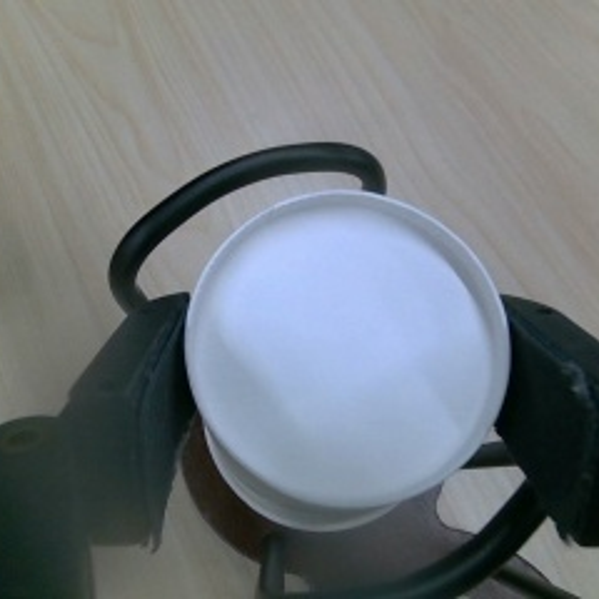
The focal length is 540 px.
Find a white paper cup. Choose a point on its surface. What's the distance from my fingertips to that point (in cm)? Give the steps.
Where the fingertips would meet: pixel (333, 330), depth ≈ 11.2 cm
White paper cup: pixel (348, 330), depth ≈ 8.4 cm
Ahead = object depth − fingertip depth = 8.4 − 11.2 = -2.8 cm
Right of the fingertips ≈ 0.0 cm
Down from the fingertips ≈ -0.2 cm
Total distance = √(ahead² + right² + down²) = √((-2.8)² + 0.0² + (-0.2)²) = 2.8 cm
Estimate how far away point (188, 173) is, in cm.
26.5
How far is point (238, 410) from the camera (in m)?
0.08
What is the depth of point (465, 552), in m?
0.09
